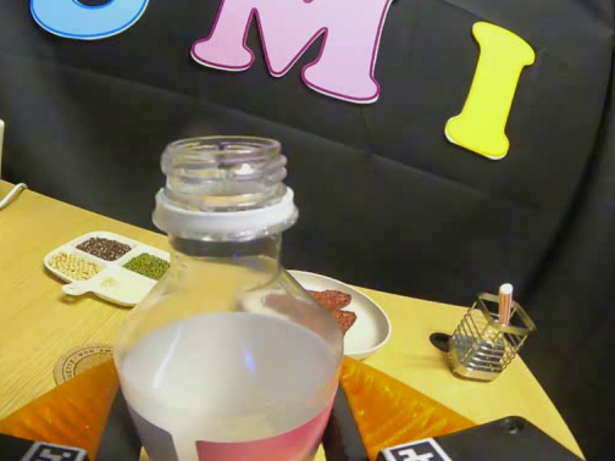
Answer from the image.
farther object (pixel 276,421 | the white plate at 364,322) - The white plate at 364,322
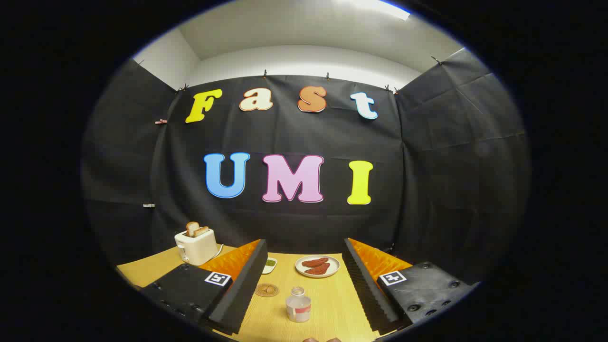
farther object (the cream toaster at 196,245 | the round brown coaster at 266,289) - The cream toaster
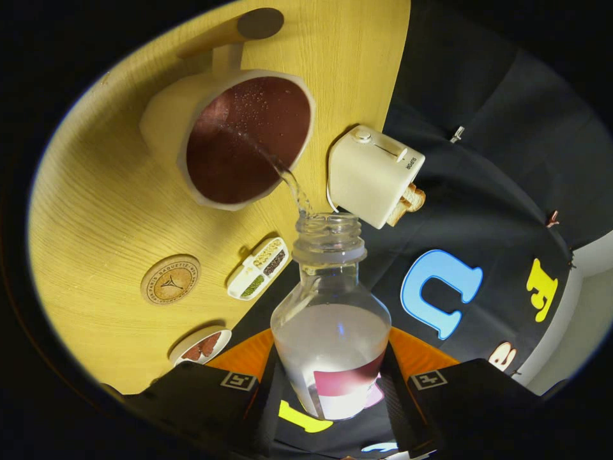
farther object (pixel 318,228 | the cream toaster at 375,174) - The cream toaster at 375,174
